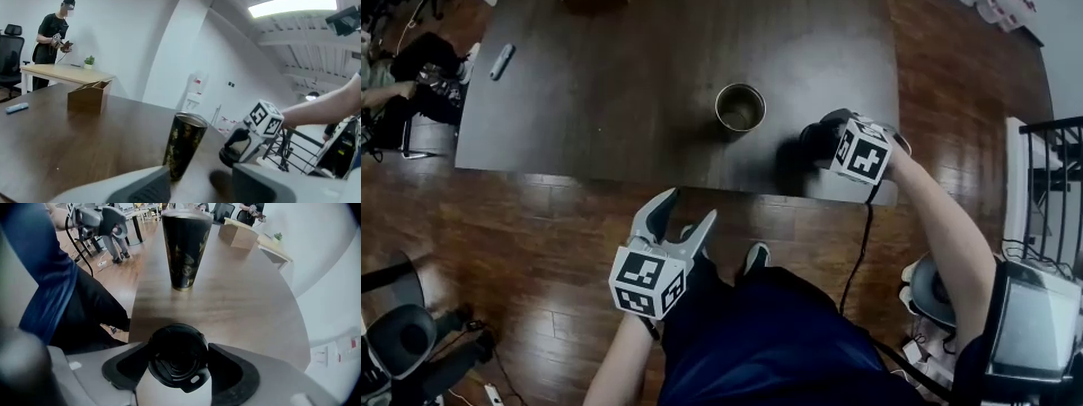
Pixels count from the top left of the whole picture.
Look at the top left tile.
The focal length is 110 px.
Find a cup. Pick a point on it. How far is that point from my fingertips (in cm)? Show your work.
Where the fingertips would meet: at (203, 162), depth ≈ 11.0 cm
Cup: at (183, 144), depth ≈ 23.5 cm
Ahead = object depth - fingertip depth = 23.5 - 11.0 = 12.5 cm
Right of the fingertips ≈ -3.4 cm
Down from the fingertips ≈ 1.9 cm
Straight-line distance = √(ahead² + right² + down²) = √(12.5² + (-3.4)² + 1.9²) = 13.1 cm
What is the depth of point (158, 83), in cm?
173.7
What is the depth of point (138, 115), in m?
0.556
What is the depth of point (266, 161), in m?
1.953
